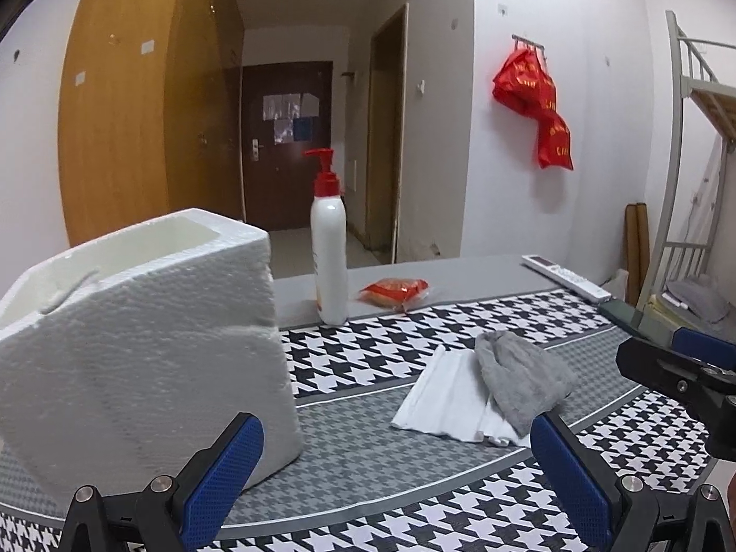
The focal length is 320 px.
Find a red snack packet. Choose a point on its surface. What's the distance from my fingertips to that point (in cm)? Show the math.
Where the fingertips would meet: at (395, 404), depth ≈ 13.1 cm
Red snack packet: at (394, 294), depth ≈ 41.3 cm
Ahead = object depth - fingertip depth = 41.3 - 13.1 = 28.2 cm
Right of the fingertips ≈ -0.1 cm
Down from the fingertips ≈ -6.8 cm
Total distance = √(ahead² + right² + down²) = √(28.2² + (-0.1)² + (-6.8)²) = 29.0 cm
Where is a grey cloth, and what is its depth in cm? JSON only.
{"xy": [526, 380], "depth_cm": 26.2}
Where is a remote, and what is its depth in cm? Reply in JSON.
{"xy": [591, 292], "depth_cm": 45.8}
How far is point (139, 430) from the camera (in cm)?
11.4
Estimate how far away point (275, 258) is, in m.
2.749
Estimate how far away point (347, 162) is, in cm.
329.6
